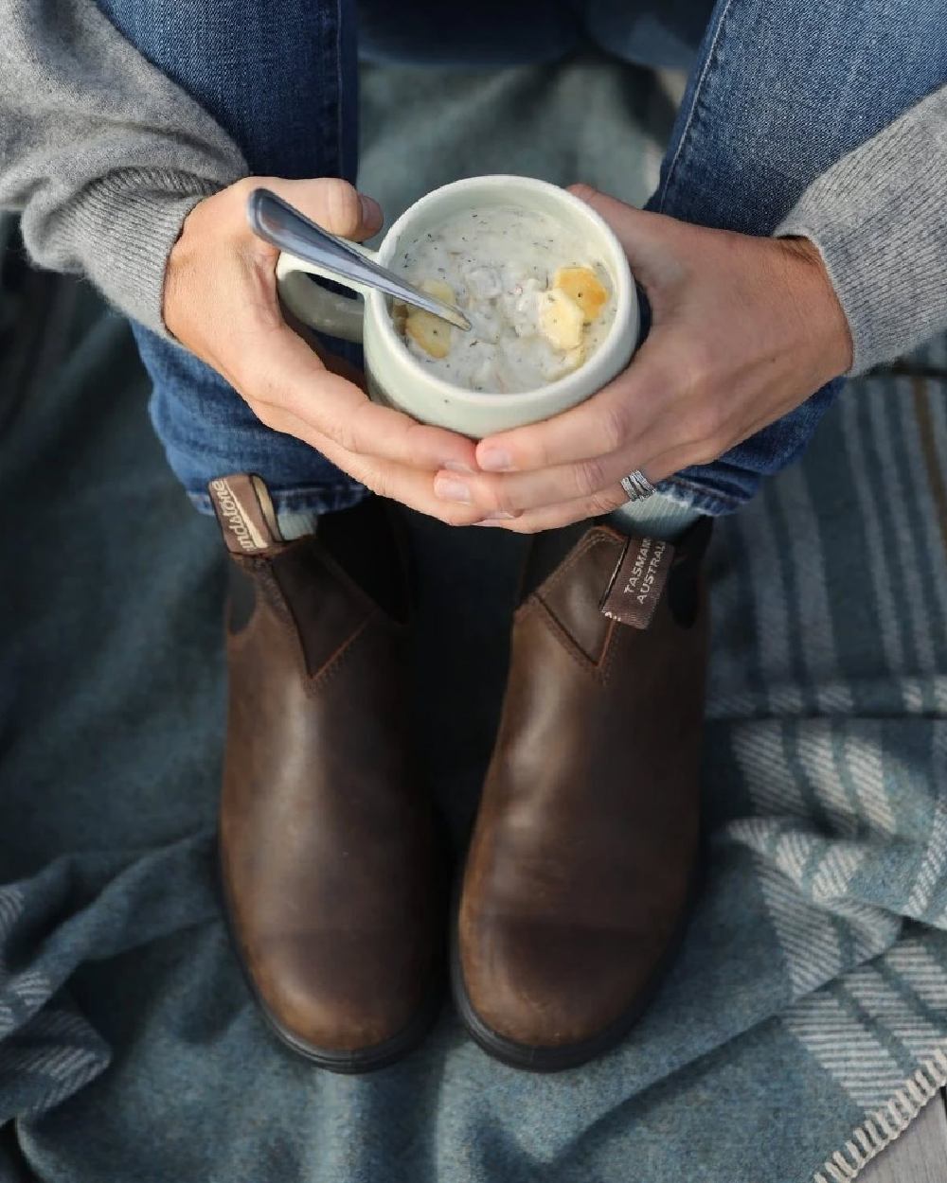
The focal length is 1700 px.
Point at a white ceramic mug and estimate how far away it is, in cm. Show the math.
Location: (418, 379)
Edge pixels: (304, 322), (634, 301)
Apparent span = √((634 − 304)² + (322 − 301)²) = 331 px
Actual span ≈ 11.9 cm
Depth = focal length × actual span / apparent span = 1700 × 11.9 / 331 = 61.1 cm
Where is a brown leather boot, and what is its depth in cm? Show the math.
Location: (323, 788)
Edge pixels: (257, 481), (356, 1068)
Apparent span = √((356 − 257)² + (1068 − 481)²) = 595 px
Actual span ≈ 30.1 cm
Depth = focal length × actual span / apparent span = 1700 × 30.1 / 595 = 86.0 cm
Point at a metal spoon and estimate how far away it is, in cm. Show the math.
Location: (336, 254)
Edge pixels: (246, 203), (469, 326)
Apparent span = √((469 − 246)² + (326 − 203)²) = 255 px
Actual span ≈ 8.6 cm
Depth = focal length × actual span / apparent span = 1700 × 8.6 / 255 = 57.3 cm
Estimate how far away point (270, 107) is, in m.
0.76
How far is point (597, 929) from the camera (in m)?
0.86
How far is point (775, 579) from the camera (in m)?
1.00
